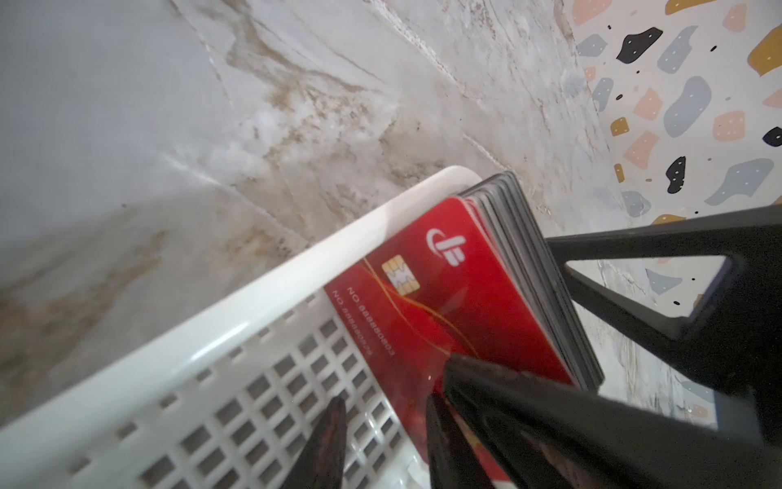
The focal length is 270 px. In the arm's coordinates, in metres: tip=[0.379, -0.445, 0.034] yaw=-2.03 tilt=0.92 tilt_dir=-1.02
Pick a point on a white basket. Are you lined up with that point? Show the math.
White basket: pixel (199, 413)
Where the gripper would land if it went straight down: (373, 404)
Error right in the picture: about -0.055 m
Error up in the picture: about 0.005 m (measured parallel to the ground, though from here the point appears below the landing spot)
Picture right, in the arm's axes = (cos(yaw), sin(yaw)) = (cos(-2.03), sin(-2.03)) = (-0.443, -0.896)
Picture up, in the arm's axes = (-sin(yaw), cos(yaw)) = (0.896, -0.443)
Move = error right * picture right + error up * picture up = -0.055 * (-0.443, -0.896) + 0.005 * (0.896, -0.443) = (0.029, 0.047) m
Goal = tip + move = (0.379, -0.445) + (0.029, 0.047) = (0.408, -0.398) m
Distance to move = sqrt(0.029^2 + 0.047^2) = 0.055 m
Lined up (within 0.02 m)? 0.055 >= 0.02, so no
